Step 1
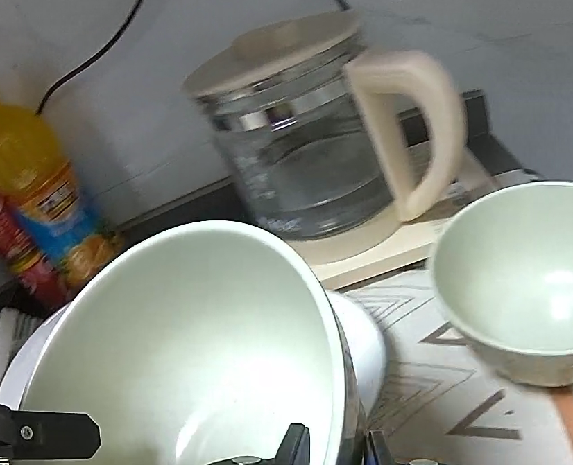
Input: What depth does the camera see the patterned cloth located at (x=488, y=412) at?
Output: Approximately 292 mm
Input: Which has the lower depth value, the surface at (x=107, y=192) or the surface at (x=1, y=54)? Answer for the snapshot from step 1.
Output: The surface at (x=1, y=54)
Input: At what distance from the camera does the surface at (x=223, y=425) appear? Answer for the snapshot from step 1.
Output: Approximately 198 mm
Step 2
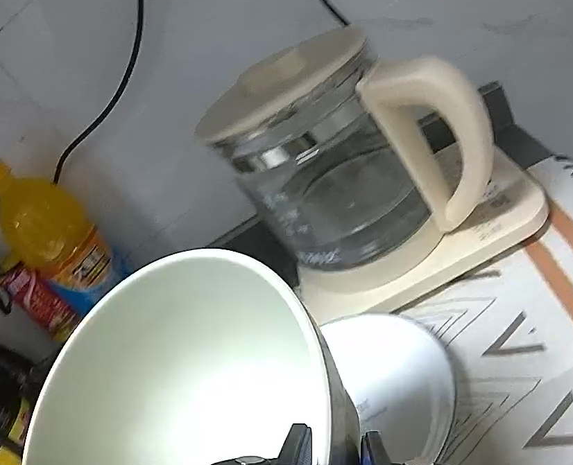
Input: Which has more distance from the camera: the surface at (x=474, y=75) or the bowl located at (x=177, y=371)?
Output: The surface at (x=474, y=75)
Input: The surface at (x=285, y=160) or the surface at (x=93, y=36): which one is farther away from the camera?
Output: The surface at (x=93, y=36)
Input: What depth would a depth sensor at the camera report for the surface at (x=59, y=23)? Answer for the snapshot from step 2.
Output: Approximately 453 mm
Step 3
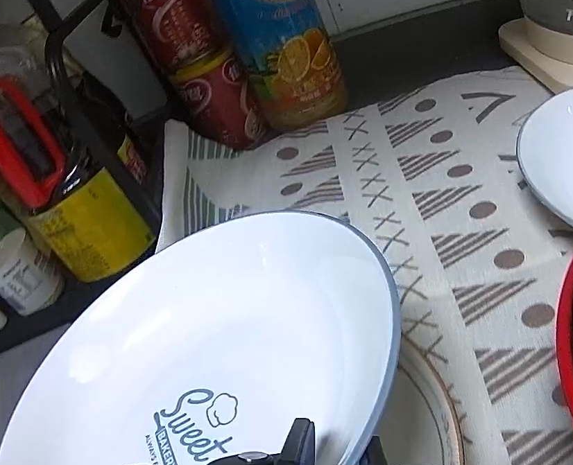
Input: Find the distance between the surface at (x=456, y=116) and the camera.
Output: Approximately 398 mm
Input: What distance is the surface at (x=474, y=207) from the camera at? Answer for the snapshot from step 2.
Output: Approximately 382 mm
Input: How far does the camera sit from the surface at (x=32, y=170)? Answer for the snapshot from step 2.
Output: Approximately 527 mm
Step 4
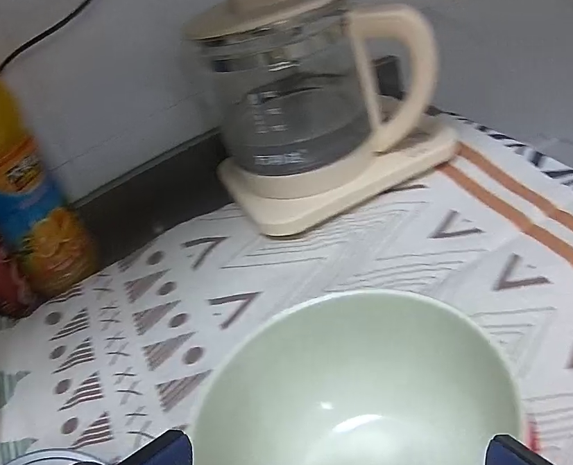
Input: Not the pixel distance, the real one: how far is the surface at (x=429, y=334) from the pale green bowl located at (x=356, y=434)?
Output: Approximately 75 mm
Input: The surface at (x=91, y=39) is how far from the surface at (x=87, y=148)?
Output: Approximately 125 mm
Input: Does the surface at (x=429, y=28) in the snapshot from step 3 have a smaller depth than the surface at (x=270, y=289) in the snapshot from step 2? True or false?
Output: False
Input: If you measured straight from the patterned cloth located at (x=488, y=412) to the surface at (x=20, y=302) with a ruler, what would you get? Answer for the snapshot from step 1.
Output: Approximately 540 mm
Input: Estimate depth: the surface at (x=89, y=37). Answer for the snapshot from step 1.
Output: Approximately 490 mm
